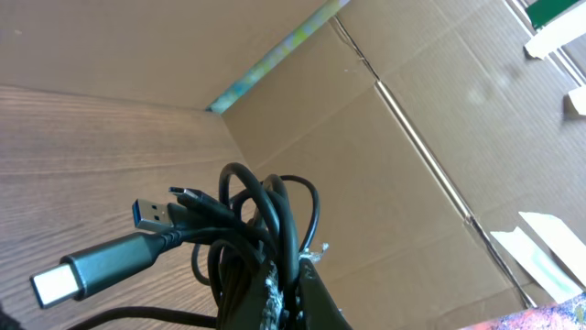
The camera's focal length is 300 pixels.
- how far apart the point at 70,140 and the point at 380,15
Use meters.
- about 0.701 m
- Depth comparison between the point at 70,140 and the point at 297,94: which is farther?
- the point at 297,94
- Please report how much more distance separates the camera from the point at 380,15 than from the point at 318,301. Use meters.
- about 0.644 m
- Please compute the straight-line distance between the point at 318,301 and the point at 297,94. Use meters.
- about 0.790 m
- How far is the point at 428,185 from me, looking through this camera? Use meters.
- about 0.690 m
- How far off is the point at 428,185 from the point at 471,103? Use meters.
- about 0.201 m
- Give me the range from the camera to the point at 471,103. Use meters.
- about 0.640 m
